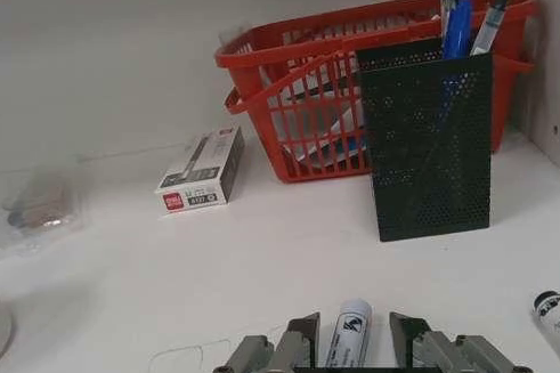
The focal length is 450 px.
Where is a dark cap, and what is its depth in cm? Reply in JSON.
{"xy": [545, 296], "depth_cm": 20.8}
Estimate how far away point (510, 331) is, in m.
0.211
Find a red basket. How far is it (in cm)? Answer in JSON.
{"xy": [318, 88], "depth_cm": 33.0}
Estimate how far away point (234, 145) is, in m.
0.448
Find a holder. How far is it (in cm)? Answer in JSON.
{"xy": [431, 144], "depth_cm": 26.1}
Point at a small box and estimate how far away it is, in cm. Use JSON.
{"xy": [200, 168], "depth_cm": 40.0}
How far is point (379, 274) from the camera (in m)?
0.266
